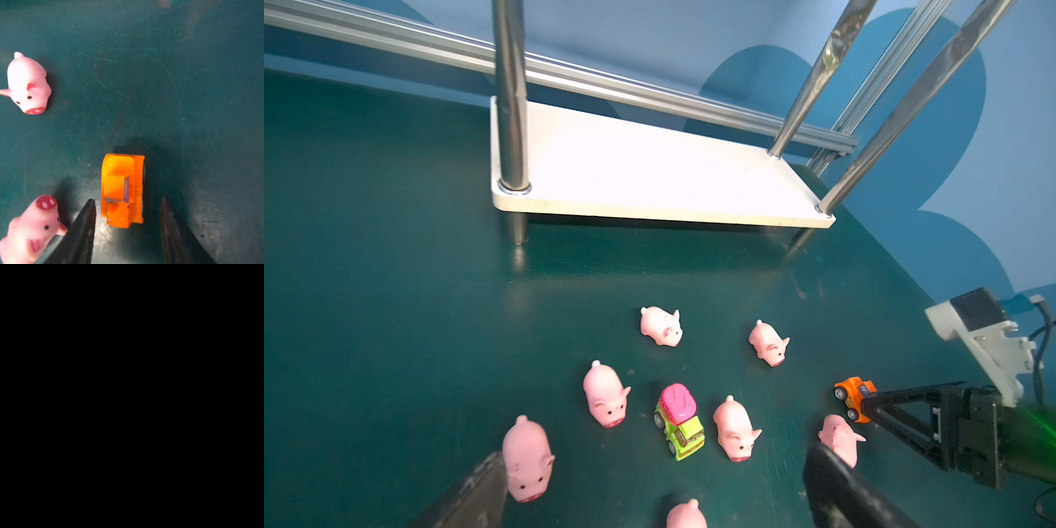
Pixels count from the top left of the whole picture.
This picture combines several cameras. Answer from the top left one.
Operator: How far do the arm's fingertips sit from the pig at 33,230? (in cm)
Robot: 6.2
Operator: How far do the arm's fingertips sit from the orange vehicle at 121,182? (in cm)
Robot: 1.9
